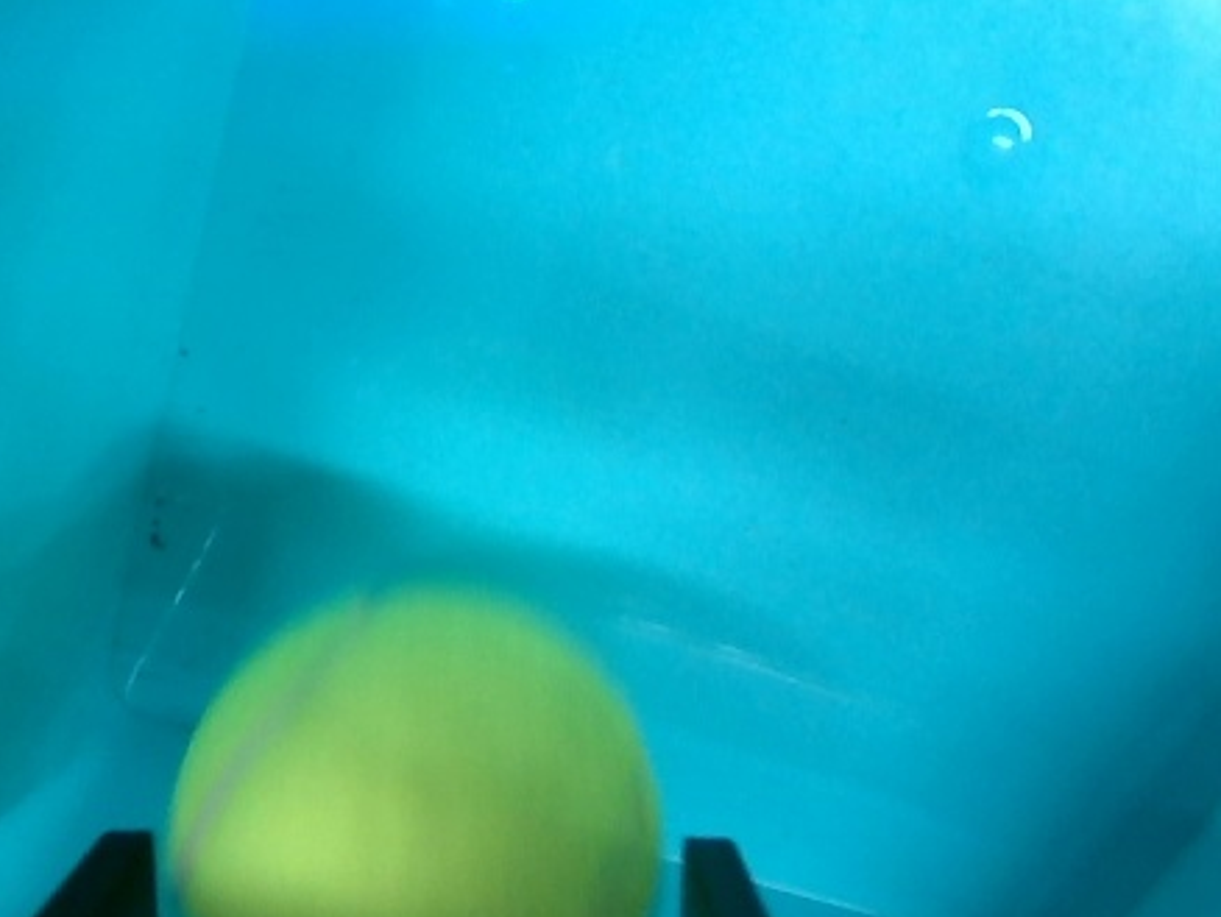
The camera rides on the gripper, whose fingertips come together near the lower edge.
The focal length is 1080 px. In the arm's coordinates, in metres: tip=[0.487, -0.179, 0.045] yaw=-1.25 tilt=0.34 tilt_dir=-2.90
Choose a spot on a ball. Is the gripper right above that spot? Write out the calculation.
Ball: pixel (413, 845)
Where the gripper would land: (426, 876)
Gap right in the picture ≈ 0.001 m
Gap up in the picture ≈ 0.029 m
Picture right, in the arm's axes = (cos(yaw), sin(yaw)) = (cos(-1.25), sin(-1.25)) = (0.315, -0.949)
Picture up, in the arm's axes = (-sin(yaw), cos(yaw)) = (0.949, 0.315)
Move = gap right × picture right + gap up × picture up = 0.001 × (0.315, -0.949) + 0.029 × (0.949, 0.315) = (0.028, 0.008) m
New position = tip + move = (0.487, -0.179) + (0.028, 0.008) = (0.515, -0.171) m
Length of the move = √(0.028² + 0.008²) = 0.029 m
Lined up (within 0.02 m)? 0.029 ≥ 0.02, so no
